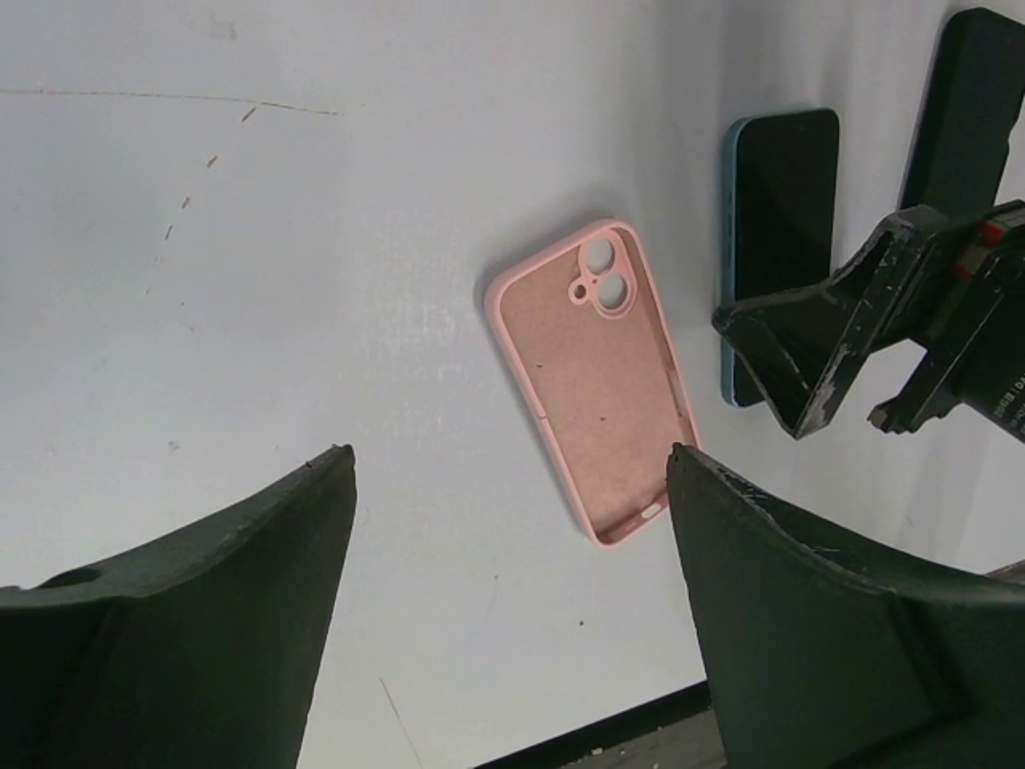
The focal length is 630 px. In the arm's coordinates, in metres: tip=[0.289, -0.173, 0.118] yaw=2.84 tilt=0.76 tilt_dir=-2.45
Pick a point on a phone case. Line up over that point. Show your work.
Phone case: pixel (585, 345)
Spot straight below the gripper: (383, 371)
Offset right in the picture ≈ 0.093 m
Offset up in the picture ≈ 0.002 m
Picture right, in the arm's axes = (cos(yaw), sin(yaw)) = (cos(2.84), sin(2.84)) = (-0.955, 0.297)
Picture up, in the arm's axes = (-sin(yaw), cos(yaw)) = (-0.297, -0.955)
Move = offset right × picture right + offset up × picture up = 0.093 × (-0.955, 0.297) + 0.002 × (-0.297, -0.955) = (-0.089, 0.026) m
Goal = tip + move = (0.289, -0.173) + (-0.089, 0.026) = (0.200, -0.147) m
Length of the move = √((-0.089)² + 0.026²) = 0.093 m
Already lined up (within 0.02 m)? 0.093 ≥ 0.02, so no
